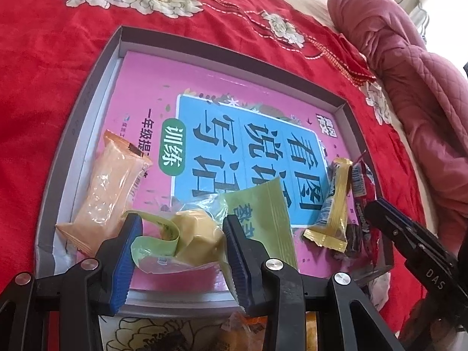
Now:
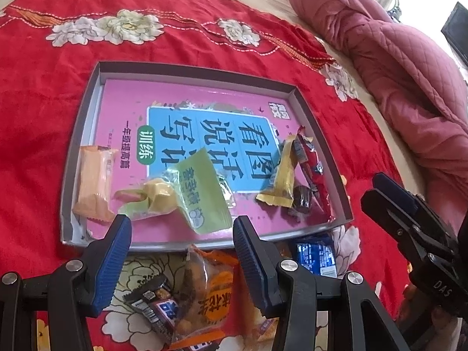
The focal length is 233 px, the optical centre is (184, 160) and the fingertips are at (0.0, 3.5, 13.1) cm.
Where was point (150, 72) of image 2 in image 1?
[184, 50]
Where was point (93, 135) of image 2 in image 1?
[99, 122]
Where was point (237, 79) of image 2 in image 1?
[286, 78]
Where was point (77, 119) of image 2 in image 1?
[80, 96]
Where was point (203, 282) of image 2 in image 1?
out of view
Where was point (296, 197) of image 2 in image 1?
[348, 238]
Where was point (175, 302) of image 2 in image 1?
out of view
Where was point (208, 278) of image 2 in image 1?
out of view
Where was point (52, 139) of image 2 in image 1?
[41, 120]
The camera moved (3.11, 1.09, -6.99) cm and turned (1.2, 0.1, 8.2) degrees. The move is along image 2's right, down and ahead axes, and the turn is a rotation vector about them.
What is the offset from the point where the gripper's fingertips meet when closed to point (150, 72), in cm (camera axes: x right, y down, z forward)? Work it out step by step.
In image 1: (184, 50)
Lens distortion: too large to triangulate
Depth ≈ 29.1 cm
Right of the camera ≈ -4.5 cm
Down from the camera ≈ -11.7 cm
From the fingertips = (right, down, depth) − fingertips = (-4.5, -11.7, 29.1) − (0.0, 3.5, 13.1) = (-4.5, -15.2, 16.0) cm
Would closing now pinch that exact spot? no
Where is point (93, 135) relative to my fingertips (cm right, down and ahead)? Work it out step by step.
In image 1: (99, 122)
Lens distortion: small
With the camera's turn undone = (99, 122) rotated by (-1.2, -0.1, -8.2) degrees = (95, 139)
Shift in y = 139 − 135 = 4 px, too small to triangulate
Depth ≈ 23.8 cm
Right of the camera ≈ -9.9 cm
Down from the camera ≈ -2.6 cm
From the fingertips = (right, down, depth) − fingertips = (-9.9, -2.6, 23.8) − (0.0, 3.5, 13.1) = (-9.9, -6.1, 10.7) cm
Would closing now pinch that exact spot? no
